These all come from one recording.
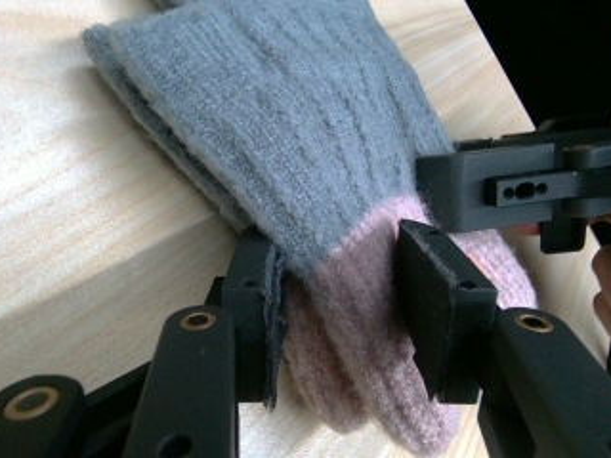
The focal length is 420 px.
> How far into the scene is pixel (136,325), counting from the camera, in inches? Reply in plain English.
Its depth is about 3.6in.
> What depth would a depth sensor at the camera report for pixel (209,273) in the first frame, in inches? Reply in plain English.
About 4.2in from the camera.
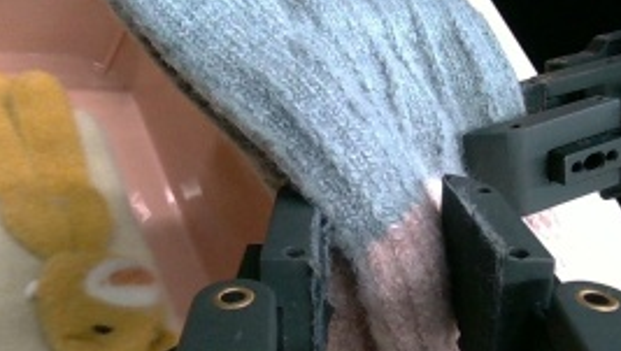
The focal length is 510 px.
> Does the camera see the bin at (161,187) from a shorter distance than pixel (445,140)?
No
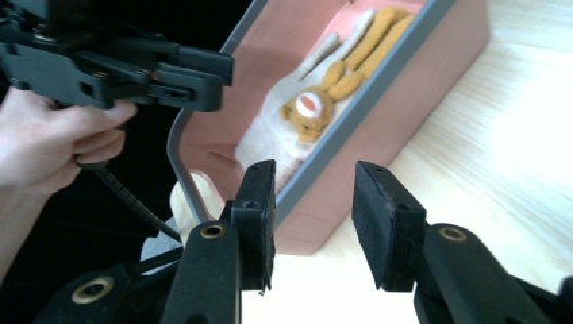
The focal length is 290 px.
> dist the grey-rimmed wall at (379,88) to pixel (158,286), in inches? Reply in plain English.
Looks like 5.9in.
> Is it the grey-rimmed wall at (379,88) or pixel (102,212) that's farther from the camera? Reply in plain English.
Pixel (102,212) is farther.
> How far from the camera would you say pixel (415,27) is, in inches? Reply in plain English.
Looks like 6.3in.
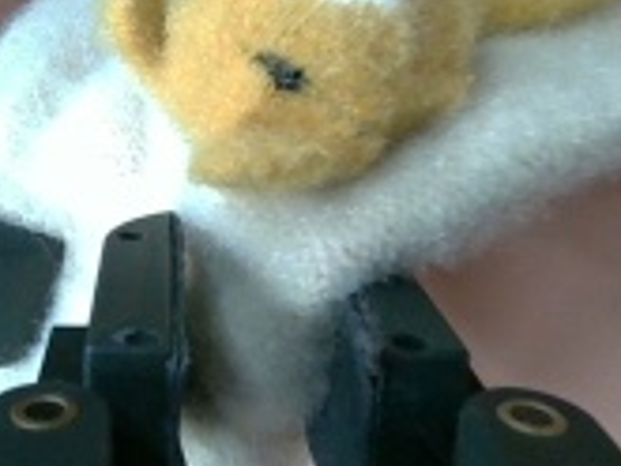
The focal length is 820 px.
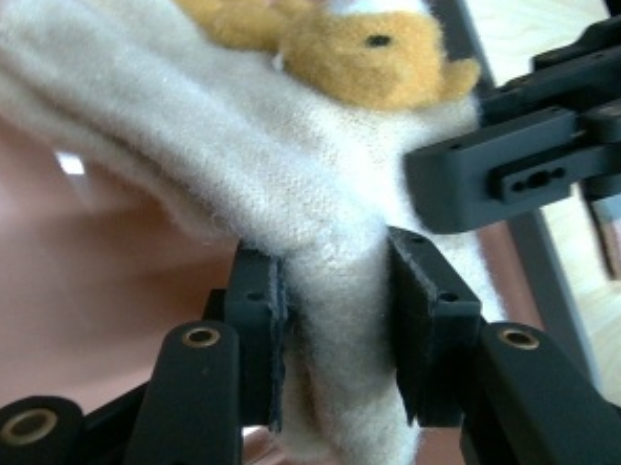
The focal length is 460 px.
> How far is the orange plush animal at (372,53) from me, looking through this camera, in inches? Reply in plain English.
Approximately 4.6in.
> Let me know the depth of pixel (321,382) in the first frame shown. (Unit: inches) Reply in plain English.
I'd say 3.4in.
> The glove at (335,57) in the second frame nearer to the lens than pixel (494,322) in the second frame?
No
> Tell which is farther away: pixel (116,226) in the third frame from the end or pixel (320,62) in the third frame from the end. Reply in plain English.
Pixel (116,226) in the third frame from the end, it's more distant.
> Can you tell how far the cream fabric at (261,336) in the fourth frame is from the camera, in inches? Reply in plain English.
Roughly 3.6in from the viewpoint.
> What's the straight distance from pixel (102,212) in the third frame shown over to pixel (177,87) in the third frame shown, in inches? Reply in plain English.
The distance is about 50.5in.
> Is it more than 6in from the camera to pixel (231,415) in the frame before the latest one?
No
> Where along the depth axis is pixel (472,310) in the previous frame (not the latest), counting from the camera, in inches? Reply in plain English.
7.2in or so.
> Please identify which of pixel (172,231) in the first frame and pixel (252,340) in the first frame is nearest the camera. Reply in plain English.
Pixel (252,340) in the first frame is in front.
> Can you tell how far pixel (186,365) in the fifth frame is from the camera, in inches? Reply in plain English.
I'd say 2.4in.
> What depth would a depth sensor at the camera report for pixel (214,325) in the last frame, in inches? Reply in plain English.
The camera is 2.8in from pixel (214,325) in the last frame.
